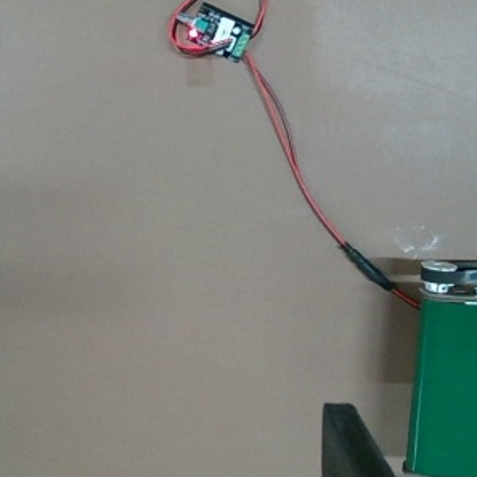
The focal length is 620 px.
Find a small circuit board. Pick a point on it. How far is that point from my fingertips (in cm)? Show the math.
Where the fingertips would meet: pixel (142, 420), depth ≈ 16.4 cm
Small circuit board: pixel (214, 26), depth ≈ 53.0 cm
Ahead = object depth - fingertip depth = 53.0 - 16.4 = 36.6 cm
Right of the fingertips ≈ 3.8 cm
Down from the fingertips ≈ -19.7 cm
Total distance = √(ahead² + right² + down²) = √(36.6² + 3.8² + (-19.7)²) = 41.7 cm
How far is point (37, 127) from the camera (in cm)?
55.3
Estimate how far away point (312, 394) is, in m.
0.576
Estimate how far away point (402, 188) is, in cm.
55.1
